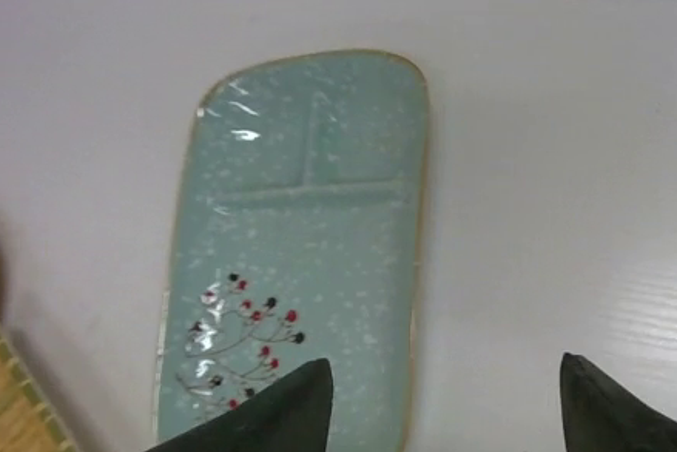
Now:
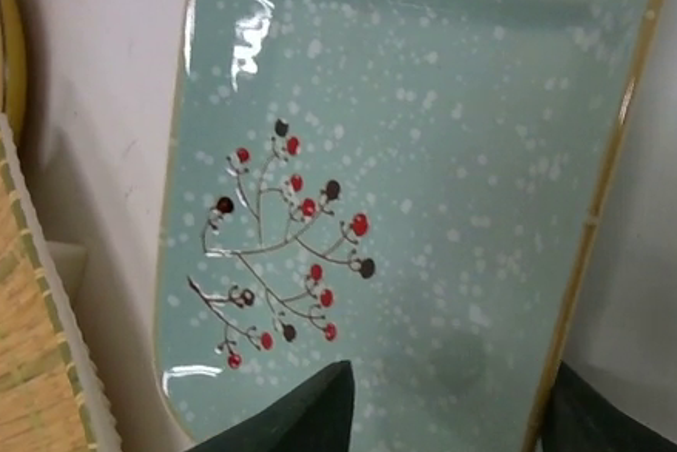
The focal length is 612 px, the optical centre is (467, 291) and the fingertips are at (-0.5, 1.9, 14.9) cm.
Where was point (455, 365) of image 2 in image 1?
[362, 369]
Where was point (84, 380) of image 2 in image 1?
out of view
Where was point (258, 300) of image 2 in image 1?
[224, 380]
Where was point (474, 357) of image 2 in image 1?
[371, 360]
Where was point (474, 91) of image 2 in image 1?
[347, 236]
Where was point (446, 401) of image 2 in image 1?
[360, 390]
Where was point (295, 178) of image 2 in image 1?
[246, 302]
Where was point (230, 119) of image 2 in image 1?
[201, 276]
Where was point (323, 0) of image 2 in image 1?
[255, 209]
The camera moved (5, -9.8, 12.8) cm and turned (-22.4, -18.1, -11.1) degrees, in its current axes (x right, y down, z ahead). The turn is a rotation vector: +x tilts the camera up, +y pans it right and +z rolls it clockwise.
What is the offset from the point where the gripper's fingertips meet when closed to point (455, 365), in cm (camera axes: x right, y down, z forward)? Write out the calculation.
Same point in image 1: (362, 369)
Lens distortion: small
Without the rotation = (362, 369) rotated by (22.4, 18.1, 11.1) degrees = (569, 122)
Disparity in y = 122 - 365 = -243 px
Pixels from centre = 122 - 291 = -169 px
Depth = (focal length * move down - pixels from centre * move ahead) / disparity = (612 * (-9.8) - (-169) * 12.8) / (-243) = (-5997.6 - (-2163.2)) / (-243) = -3834.4 / (-243) = 15.8 cm
Right of the camera = (x - centre x) * depth / focal length = (455 - 467) * 15.8 / 612 = -0.3 cm
Down from the camera = (y - centre y) * depth / focal length = (365 - 291) * 15.8 / 612 = 1.9 cm
Offset = (right, down, depth) - fingertips = (-0.3, 1.9, 15.8) - (-0.5, 1.9, 14.9) = (0.2, 0.0, 0.9) cm
Would the fingertips close on that exact spot? maybe
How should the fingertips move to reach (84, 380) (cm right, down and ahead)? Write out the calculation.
Same point in image 1: out of view, so can't triangulate
Estimated depth ~ 22.5 cm
Right of the camera ~ -14.3 cm
Down from the camera ~ 3.3 cm
Offset = (right, down, depth) - fingertips = (-14.3, 3.3, 22.5) - (-0.5, 1.9, 14.9) = (-13.8, 1.4, 7.6) cm
Would the fingertips close on that exact spot? no
